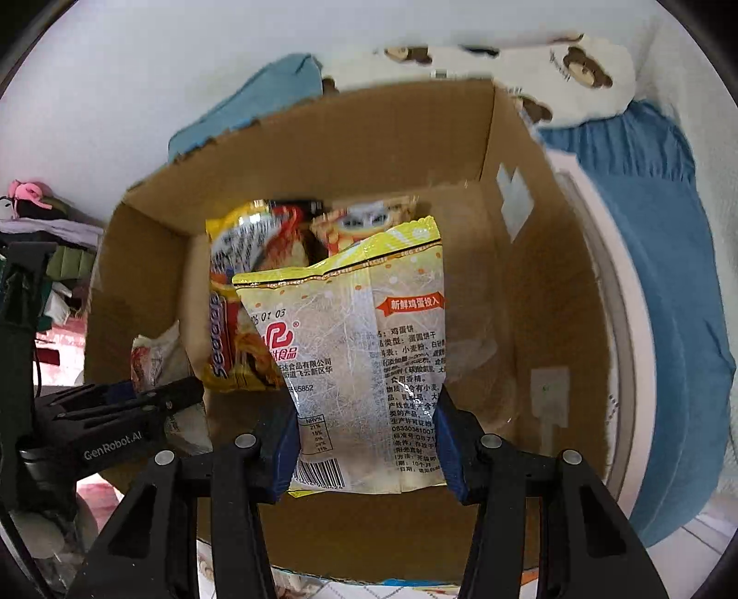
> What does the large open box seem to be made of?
Brown corrugated cardboard
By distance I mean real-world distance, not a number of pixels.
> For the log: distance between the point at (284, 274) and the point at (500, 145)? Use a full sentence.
The point at (284, 274) and the point at (500, 145) are 15.3 centimetres apart.
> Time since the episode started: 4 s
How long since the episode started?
4 seconds
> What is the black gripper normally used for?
It is used to grasp and move objects.
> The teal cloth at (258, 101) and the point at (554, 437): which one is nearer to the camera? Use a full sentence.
Between the teal cloth at (258, 101) and the point at (554, 437), the one that comes first in depth is the point at (554, 437).
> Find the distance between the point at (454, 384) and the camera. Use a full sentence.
The depth of the point at (454, 384) is 18.7 centimetres.
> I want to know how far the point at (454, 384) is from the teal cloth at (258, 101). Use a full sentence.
The direct distance between the point at (454, 384) and the teal cloth at (258, 101) works out to 95.1 centimetres.
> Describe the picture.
A black gripper holds a yellow and white snack packet with Chinese text over an open cardboard box containing other packets, while another gripper at the left holds a small packet.
